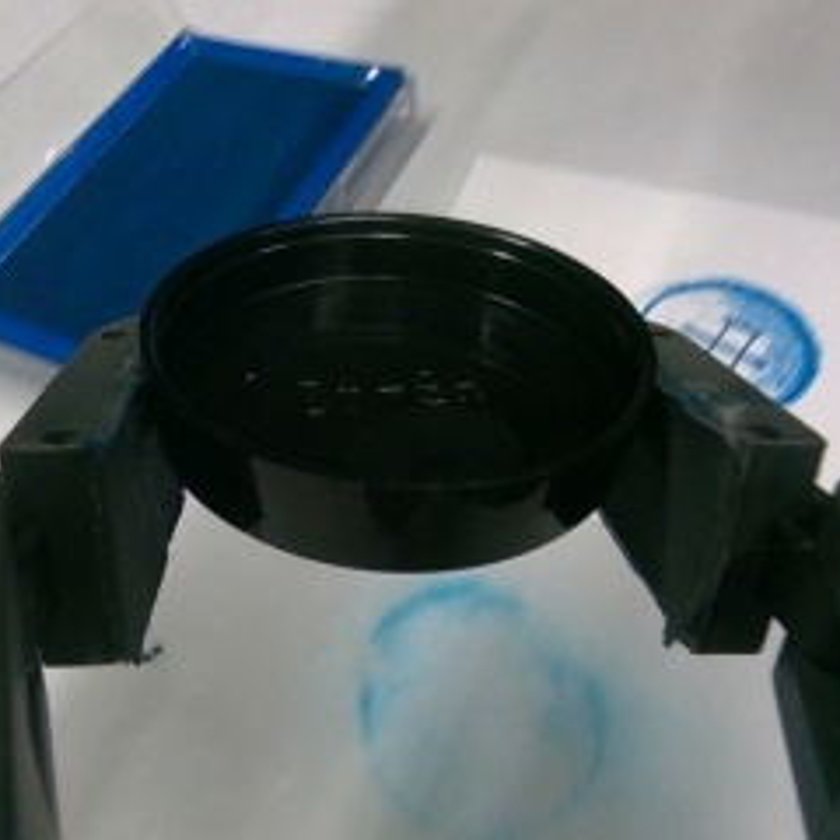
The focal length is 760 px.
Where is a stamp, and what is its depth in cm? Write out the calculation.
Location: (733, 316)
Edge pixels: (678, 284), (817, 372)
Apparent size = sqrt((817 - 678)^2 + (372 - 284)^2) = 165 px
Physical size ≈ 3.8 cm
Depth = focal length * physical size / apparent size = 760 * 3.8 / 165 = 17.5 cm
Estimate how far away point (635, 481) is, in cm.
7.6
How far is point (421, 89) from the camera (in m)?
0.253
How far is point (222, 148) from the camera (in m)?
0.226
